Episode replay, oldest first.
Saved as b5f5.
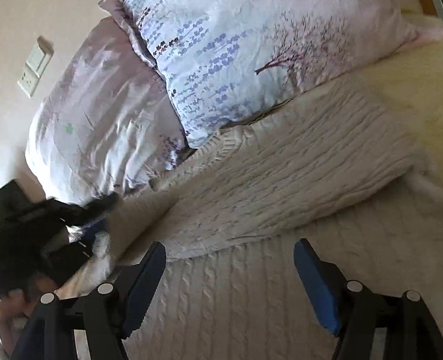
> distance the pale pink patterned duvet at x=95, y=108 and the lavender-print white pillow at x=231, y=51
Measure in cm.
~26.7 centimetres.
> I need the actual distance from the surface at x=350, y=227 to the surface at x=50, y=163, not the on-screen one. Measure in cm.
~55.4 centimetres.
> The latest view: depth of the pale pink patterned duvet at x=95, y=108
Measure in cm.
~34.7 centimetres.
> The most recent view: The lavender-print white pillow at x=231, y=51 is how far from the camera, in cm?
~25.0 centimetres.
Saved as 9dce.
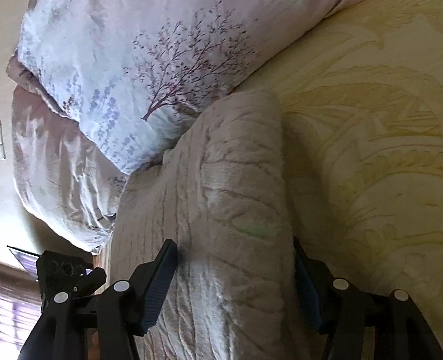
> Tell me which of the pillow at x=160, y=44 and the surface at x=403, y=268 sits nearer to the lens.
The surface at x=403, y=268.
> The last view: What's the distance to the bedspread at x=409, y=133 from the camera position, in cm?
~7.6 centimetres.
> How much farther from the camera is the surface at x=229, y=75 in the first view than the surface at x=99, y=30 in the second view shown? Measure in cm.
11.9 centimetres.
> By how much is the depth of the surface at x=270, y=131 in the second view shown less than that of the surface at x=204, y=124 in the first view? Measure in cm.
20.1 centimetres.
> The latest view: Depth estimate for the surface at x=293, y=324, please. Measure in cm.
~7.9 centimetres.
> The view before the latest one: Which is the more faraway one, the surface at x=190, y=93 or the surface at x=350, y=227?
The surface at x=190, y=93.
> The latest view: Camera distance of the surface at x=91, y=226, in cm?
~46.4 centimetres.
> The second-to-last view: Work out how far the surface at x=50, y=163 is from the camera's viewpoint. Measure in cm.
~39.0 centimetres.
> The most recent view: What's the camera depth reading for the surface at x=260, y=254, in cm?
~8.5 centimetres.
